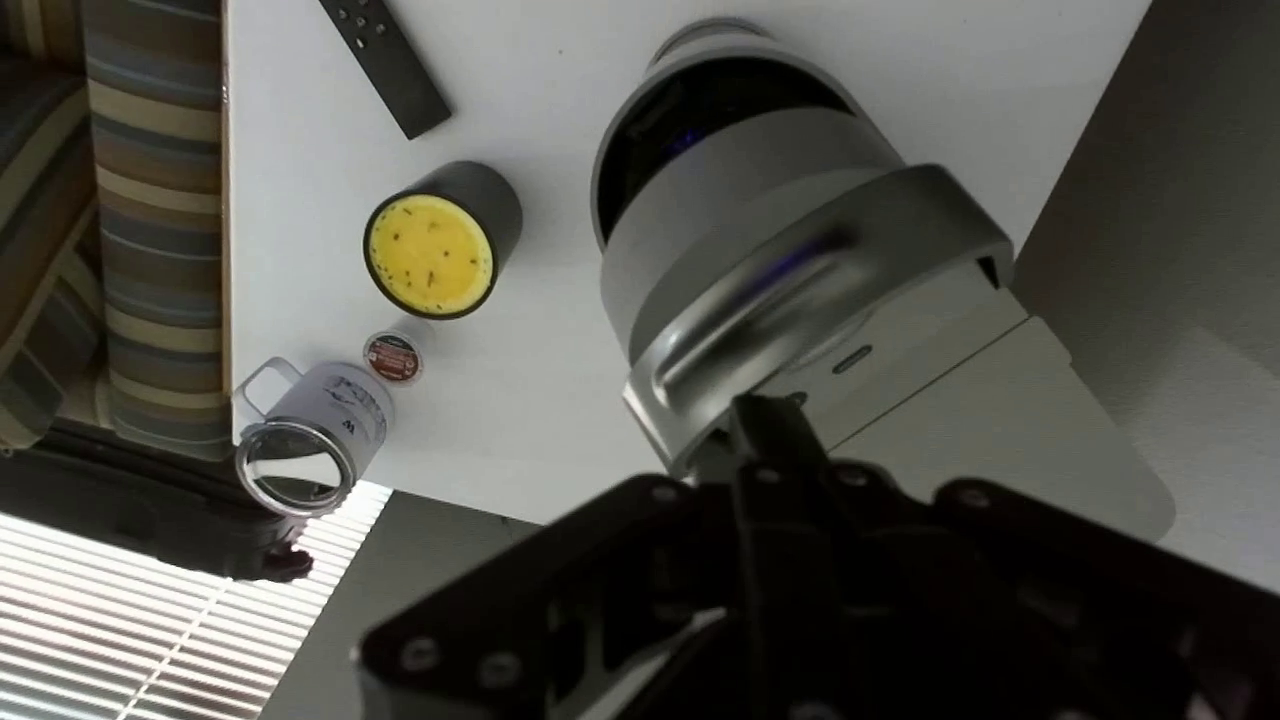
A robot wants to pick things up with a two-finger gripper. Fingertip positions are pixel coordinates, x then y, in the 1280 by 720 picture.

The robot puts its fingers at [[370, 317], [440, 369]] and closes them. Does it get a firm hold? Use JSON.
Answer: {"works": true}

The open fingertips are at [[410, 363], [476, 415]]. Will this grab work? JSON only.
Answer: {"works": false, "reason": "finger_hits_object"}

